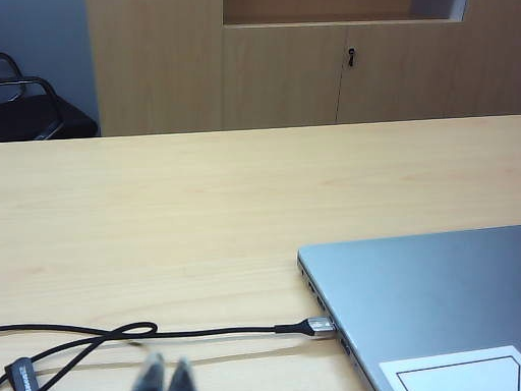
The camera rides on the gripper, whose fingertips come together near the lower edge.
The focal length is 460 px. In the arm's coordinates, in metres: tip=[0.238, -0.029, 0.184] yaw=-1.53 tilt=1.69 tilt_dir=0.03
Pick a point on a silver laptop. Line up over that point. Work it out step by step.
Silver laptop: pixel (428, 303)
Spot straight below the gripper: below the image
Offset right in the image ~ 0.157 m
Offset up in the image ~ 0.201 m
Image right, in the arm's axes = (cos(yaw), sin(yaw)) = (cos(-1.53), sin(-1.53)) = (0.041, -0.999)
Image up, in the arm's axes = (-sin(yaw), cos(yaw)) = (0.999, 0.041)
Move = offset right * image right + offset up * image up = 0.157 * (0.041, -0.999) + 0.201 * (0.999, 0.041) = (0.207, -0.149) m
New position = tip + move = (0.238, -0.029) + (0.207, -0.149) = (0.445, -0.178) m
Length of the move = sqrt(0.207**2 + (-0.149)**2) = 0.255 m
Lined up before moving (within 0.02 m)? 0.255 >= 0.02, so no
